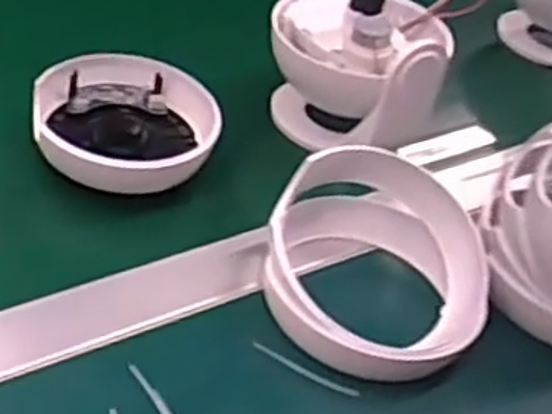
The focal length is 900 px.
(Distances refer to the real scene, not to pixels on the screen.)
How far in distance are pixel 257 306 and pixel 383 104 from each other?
0.16 m

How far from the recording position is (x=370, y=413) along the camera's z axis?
0.46 metres

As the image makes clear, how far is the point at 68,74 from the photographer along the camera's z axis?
0.57 metres

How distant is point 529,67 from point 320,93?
27.2 cm

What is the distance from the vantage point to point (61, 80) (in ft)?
1.88

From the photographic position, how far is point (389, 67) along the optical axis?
1.897 feet

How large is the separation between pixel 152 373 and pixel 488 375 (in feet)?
0.58

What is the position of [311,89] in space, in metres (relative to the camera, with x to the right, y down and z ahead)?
(0.022, -0.079, 0.608)

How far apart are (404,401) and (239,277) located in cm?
11.8

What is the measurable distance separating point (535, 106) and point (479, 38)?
8.3cm

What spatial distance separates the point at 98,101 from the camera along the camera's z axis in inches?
22.90

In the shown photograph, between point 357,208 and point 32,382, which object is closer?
point 32,382

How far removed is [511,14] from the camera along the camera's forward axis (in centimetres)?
82.1

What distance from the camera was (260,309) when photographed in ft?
1.64

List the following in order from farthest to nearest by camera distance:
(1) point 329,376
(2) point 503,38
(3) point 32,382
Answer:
(2) point 503,38, (1) point 329,376, (3) point 32,382

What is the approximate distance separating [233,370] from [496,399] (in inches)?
5.27

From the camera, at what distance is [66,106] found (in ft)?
1.88

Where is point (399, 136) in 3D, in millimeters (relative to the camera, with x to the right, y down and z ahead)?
(78, -46, 602)

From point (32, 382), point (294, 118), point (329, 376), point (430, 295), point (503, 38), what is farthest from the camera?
point (503, 38)

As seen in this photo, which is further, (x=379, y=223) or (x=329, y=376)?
(x=379, y=223)

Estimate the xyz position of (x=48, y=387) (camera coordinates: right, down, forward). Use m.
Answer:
(-0.109, 0.086, 0.428)

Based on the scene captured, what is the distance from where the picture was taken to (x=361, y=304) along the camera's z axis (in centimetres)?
57.0
